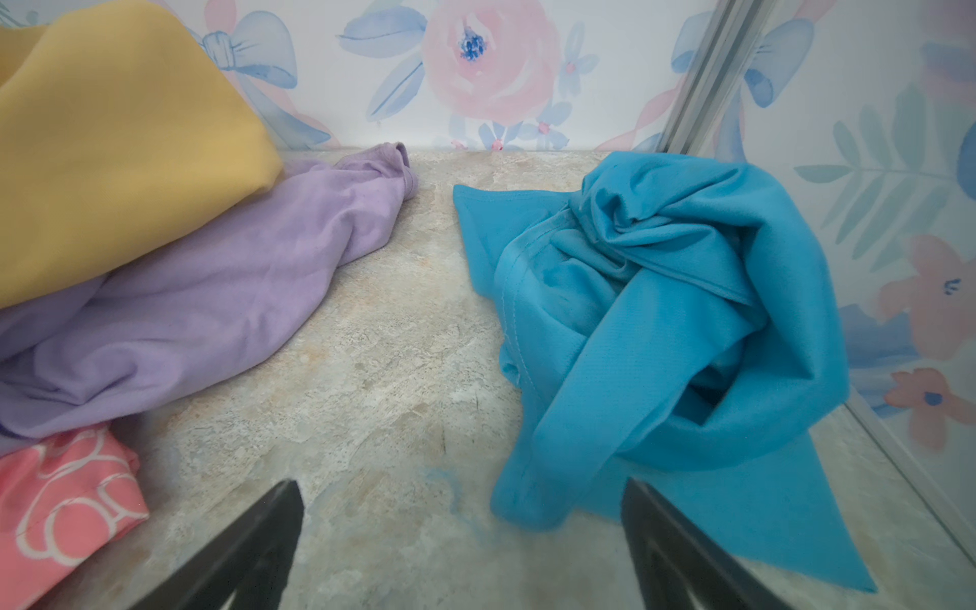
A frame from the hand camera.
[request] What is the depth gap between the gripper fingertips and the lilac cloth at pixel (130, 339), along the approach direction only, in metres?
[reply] The lilac cloth at pixel (130, 339): 0.086 m.
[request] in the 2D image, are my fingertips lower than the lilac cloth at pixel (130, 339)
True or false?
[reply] True.
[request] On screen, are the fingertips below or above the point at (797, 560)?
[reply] In the image, the fingertips are above the point at (797, 560).
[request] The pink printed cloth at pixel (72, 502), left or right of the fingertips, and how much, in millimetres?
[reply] Around 151 mm left.
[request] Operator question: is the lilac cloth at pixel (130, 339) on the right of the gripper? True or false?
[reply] false
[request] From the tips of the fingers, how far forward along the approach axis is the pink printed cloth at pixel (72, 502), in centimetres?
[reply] Close to 2.7 cm.
